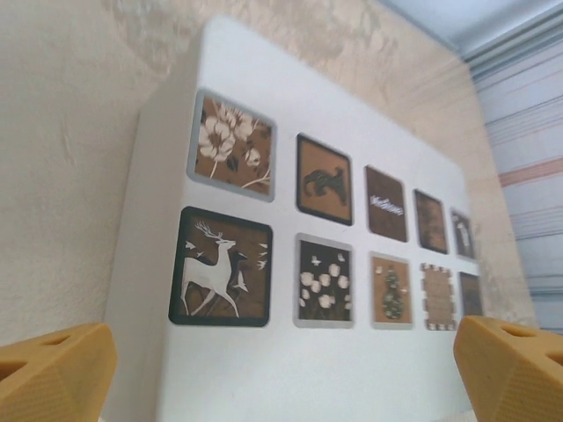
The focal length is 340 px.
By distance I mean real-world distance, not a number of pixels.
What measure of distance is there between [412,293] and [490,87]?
2.228ft

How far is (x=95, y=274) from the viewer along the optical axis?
0.557 ft

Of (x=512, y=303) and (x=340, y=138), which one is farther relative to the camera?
(x=512, y=303)

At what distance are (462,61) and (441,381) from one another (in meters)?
0.694

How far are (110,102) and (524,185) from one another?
2.390 ft

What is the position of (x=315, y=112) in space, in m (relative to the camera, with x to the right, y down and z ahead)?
(0.019, -0.049, 0.174)

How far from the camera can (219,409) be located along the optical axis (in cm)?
10.9

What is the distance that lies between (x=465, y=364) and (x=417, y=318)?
4.28 inches

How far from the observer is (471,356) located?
87 millimetres

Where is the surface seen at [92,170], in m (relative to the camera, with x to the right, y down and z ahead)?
(-0.098, -0.020, 0.180)

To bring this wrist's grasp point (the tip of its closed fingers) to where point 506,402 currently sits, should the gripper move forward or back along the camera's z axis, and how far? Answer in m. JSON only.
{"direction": "back", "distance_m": 0.019}

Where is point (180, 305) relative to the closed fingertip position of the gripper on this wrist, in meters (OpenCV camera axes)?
(-0.032, -0.004, 0.015)

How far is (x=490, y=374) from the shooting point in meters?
0.079

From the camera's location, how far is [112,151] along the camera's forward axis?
18.9 cm

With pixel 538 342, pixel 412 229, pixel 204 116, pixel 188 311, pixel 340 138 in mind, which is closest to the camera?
pixel 538 342

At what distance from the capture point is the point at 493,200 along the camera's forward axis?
1.885 ft

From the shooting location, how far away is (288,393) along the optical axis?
0.416 ft

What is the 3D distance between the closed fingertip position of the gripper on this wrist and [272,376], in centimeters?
4.0

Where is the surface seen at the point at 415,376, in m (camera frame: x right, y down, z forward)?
(0.073, 0.089, 0.180)

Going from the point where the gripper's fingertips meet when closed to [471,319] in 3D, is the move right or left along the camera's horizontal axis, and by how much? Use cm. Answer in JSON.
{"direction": "right", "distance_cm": 4.9}

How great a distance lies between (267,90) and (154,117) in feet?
0.201

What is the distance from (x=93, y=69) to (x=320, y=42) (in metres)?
0.232

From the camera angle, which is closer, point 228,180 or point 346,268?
point 228,180

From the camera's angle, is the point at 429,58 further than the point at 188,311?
Yes

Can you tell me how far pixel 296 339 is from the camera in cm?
13.4

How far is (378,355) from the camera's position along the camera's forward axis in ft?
0.539

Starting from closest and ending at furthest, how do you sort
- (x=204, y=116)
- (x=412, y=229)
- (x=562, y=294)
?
(x=204, y=116) → (x=412, y=229) → (x=562, y=294)
